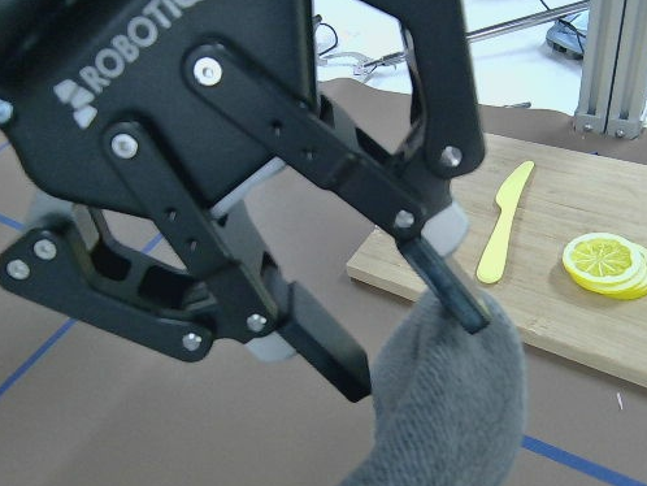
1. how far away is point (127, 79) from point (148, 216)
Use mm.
31 millimetres.
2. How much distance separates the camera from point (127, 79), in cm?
12.8 centimetres.
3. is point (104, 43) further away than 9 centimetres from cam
Yes.
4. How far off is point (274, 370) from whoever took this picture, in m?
0.518 metres.
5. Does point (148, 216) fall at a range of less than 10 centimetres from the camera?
No.
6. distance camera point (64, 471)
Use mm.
490 millimetres.
